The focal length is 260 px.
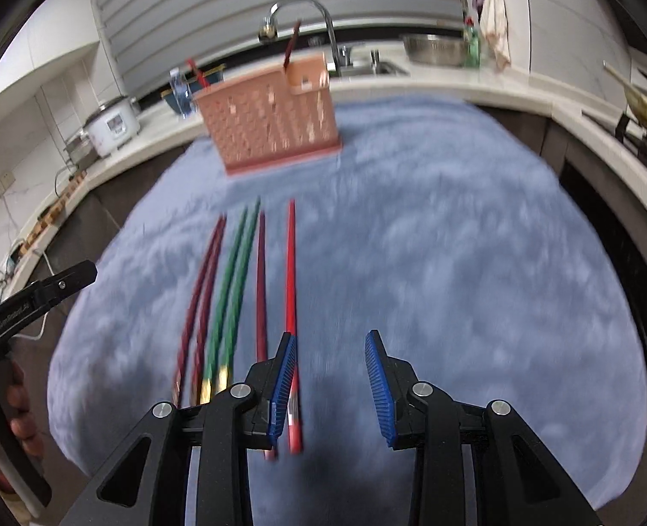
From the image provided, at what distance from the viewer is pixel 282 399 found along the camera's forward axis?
79 millimetres

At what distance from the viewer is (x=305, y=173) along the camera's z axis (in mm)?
325

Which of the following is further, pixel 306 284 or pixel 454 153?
pixel 454 153

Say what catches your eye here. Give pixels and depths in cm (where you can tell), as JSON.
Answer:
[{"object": "steel bowl", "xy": [436, 48]}, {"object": "blue-grey cloth", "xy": [436, 243], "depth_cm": 20.9}, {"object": "pink perforated utensil holder", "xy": [273, 117], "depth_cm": 31.2}]

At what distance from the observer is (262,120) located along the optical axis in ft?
1.033

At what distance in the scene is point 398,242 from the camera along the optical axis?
21.9cm

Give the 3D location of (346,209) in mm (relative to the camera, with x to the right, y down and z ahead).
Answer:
(22, -54, 260)

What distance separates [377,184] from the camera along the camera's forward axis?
10.82 inches

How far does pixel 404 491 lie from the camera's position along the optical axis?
0.331ft

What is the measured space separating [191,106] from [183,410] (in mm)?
933

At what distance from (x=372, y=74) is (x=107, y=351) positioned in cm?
107.6

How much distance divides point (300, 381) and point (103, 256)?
42.0 centimetres

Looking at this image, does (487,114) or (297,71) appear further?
(487,114)

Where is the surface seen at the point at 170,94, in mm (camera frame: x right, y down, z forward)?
(-555, -616, 695)

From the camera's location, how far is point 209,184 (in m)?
0.385

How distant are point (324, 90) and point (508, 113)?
0.516 m

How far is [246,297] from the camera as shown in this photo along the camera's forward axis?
0.707 ft

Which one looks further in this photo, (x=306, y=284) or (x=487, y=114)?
(x=487, y=114)
